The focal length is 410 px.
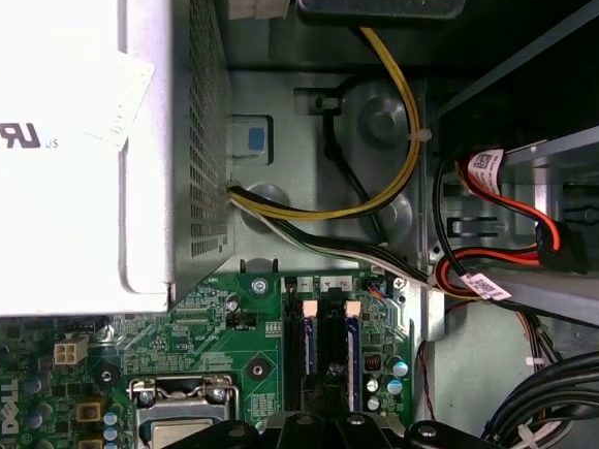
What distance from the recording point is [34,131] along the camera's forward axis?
0.065 m

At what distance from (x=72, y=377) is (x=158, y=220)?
6.98 inches

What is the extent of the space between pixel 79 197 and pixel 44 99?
1.7 cm

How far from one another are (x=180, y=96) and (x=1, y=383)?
20.0cm

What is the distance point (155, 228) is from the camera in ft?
0.220

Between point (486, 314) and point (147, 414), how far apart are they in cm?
19.3

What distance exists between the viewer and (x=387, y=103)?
0.748 ft

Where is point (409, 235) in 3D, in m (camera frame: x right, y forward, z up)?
(0.061, 0.226, -0.006)

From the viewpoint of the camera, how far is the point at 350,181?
0.224 meters

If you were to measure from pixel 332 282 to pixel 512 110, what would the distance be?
0.113 meters

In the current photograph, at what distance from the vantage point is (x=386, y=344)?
0.214m

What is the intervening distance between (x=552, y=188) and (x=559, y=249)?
0.338ft

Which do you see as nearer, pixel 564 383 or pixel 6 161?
pixel 6 161

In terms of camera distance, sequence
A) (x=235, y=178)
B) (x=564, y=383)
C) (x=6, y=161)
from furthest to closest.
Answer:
1. (x=235, y=178)
2. (x=564, y=383)
3. (x=6, y=161)

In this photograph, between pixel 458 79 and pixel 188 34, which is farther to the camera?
pixel 458 79

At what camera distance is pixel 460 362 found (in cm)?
23.5

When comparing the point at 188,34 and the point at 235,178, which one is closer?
the point at 188,34

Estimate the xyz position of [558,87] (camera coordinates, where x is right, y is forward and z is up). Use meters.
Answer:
(0.085, 0.134, 0.045)

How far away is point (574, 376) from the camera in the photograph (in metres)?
0.160

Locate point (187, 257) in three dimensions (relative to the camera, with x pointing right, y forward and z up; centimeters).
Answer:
(-2.2, 8.1, -0.7)

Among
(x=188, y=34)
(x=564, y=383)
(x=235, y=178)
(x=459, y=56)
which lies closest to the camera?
(x=188, y=34)

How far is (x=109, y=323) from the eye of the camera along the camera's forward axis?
20.2 cm

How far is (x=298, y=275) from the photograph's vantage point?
21.2 centimetres
